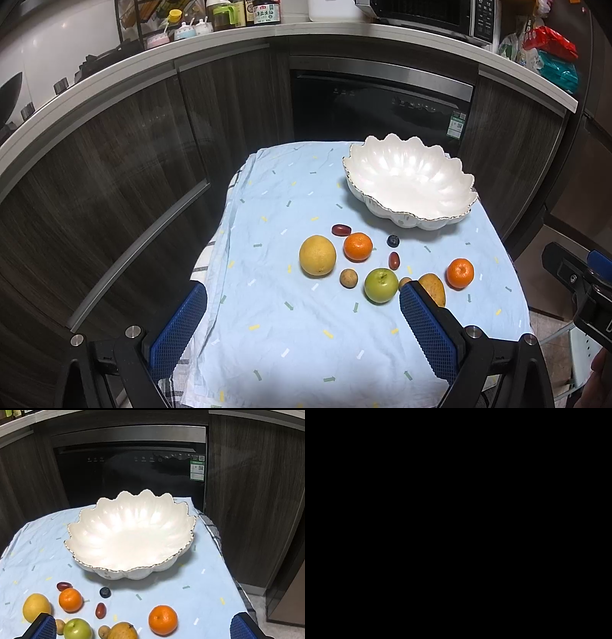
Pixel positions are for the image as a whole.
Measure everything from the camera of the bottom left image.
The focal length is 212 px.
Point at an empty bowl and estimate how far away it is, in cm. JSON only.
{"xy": [129, 535], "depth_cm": 51.6}
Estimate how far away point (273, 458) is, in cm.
47.1
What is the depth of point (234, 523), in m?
0.67
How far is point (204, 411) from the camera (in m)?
0.46
